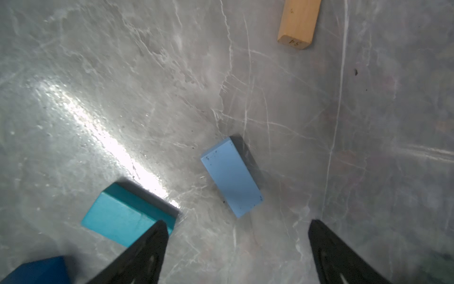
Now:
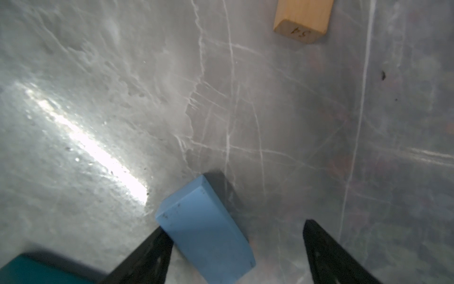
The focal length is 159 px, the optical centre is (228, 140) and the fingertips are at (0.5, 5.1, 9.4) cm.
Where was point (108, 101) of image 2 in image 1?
[173, 85]
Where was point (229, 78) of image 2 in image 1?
[247, 72]
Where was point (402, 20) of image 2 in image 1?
[368, 33]
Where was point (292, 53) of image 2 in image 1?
[290, 56]
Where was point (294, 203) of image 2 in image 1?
[291, 163]
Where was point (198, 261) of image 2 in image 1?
[226, 192]
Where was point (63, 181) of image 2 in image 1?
[143, 136]
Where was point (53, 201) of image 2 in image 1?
[136, 149]
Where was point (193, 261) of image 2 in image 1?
[223, 192]
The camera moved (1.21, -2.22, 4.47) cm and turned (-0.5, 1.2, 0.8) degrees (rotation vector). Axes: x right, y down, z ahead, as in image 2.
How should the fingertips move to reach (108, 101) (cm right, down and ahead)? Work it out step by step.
Match in image 1: (173, 85)
Lens distortion: small
Corrected for the turn = (173, 85) rotated by (0.5, -1.2, -0.8) degrees = (168, 84)
Parallax in x = 168 - 108 = 60 px
Pixels from centre = 168 - 228 = -60 px
Depth = (focal length * move right - pixels from centre * move ahead) / parallax = (159 * 1.21 - (-60) * 4.47) / 60 = (192.39 - (-268.2)) / 60 = 460.59 / 60 = 7.7 cm
Right of the camera = (x - centre x) * depth / focal length = (108 - 228) * 7.7 / 159 = -5.8 cm
Down from the camera = (y - centre y) * depth / focal length = (101 - 140) * 7.7 / 159 = -1.9 cm
From the fingertips = (right, down, depth) - fingertips = (-5.8, -1.9, 7.7) - (0.5, 5.1, 9.4) = (-6.3, -7.0, -1.7) cm
Would closing now pinch that exact spot? no
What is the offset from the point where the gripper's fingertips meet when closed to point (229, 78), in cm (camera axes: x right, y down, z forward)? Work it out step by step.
Match in image 1: (247, 72)
Lens distortion: small
Corrected for the turn = (247, 72) rotated by (0.5, -1.2, -0.8) degrees = (243, 70)
Parallax in x = 243 - 229 = 14 px
Pixels from centre = 243 - 228 = 15 px
Depth = (focal length * move right - pixels from centre * move ahead) / parallax = (159 * 1.21 - 15 * 4.47) / 14 = (192.39 - 67.05) / 14 = 125.34 / 14 = 9.0 cm
Right of the camera ≈ 0.0 cm
Down from the camera ≈ -3.2 cm
From the fingertips = (right, down, depth) - fingertips = (0.0, -3.2, 9.0) - (0.5, 5.1, 9.4) = (-0.5, -8.3, -0.4) cm
Would closing now pinch that exact spot? no
